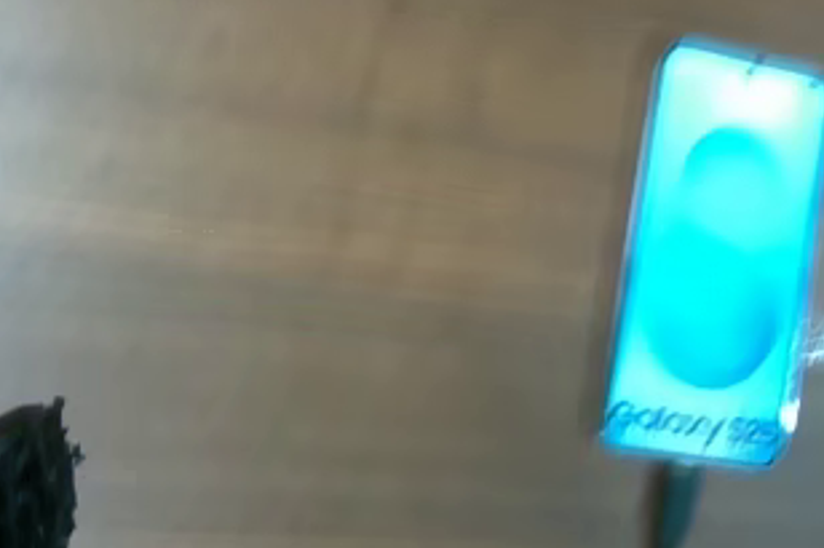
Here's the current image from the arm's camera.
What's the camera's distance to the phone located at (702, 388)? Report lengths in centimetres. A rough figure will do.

approx. 31 centimetres

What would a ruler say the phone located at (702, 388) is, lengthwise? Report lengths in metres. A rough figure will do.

approx. 0.15 metres

